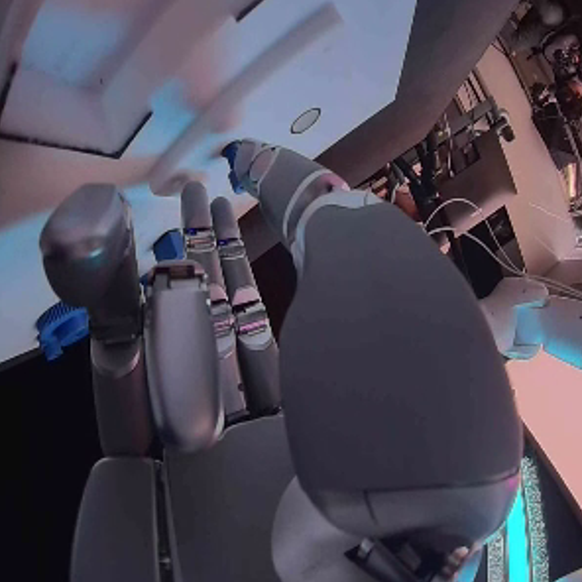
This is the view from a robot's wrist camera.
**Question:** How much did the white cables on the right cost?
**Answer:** Can't tell from a photo.

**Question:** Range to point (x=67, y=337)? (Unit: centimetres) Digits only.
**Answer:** 17.8

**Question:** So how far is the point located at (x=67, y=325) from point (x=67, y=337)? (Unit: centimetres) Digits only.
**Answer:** 1.0

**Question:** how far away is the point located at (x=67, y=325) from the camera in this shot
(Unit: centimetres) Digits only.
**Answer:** 17.5

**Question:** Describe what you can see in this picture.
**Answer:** A grey robotic hand with jointed fingers reaches toward a pale surface with some blue objects near it, while cables and cluttered equipment fill the background on the right.

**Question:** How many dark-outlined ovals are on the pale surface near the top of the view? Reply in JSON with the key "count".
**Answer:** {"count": 1}

